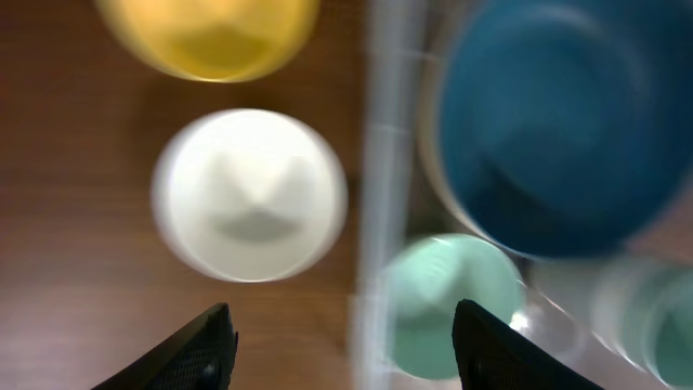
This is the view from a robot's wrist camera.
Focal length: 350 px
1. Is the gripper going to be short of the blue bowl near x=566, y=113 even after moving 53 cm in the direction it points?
no
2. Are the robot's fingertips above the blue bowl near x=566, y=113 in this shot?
No.
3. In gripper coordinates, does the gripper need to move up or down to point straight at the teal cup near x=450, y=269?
You'd move down.
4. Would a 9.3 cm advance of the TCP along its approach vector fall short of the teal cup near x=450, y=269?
yes
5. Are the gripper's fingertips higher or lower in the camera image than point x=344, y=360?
In the camera image, the gripper's fingertips appear higher than point x=344, y=360.
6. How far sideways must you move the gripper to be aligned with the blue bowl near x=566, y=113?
Estimate: 18.0 cm right.
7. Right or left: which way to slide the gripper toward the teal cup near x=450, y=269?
Should be right.
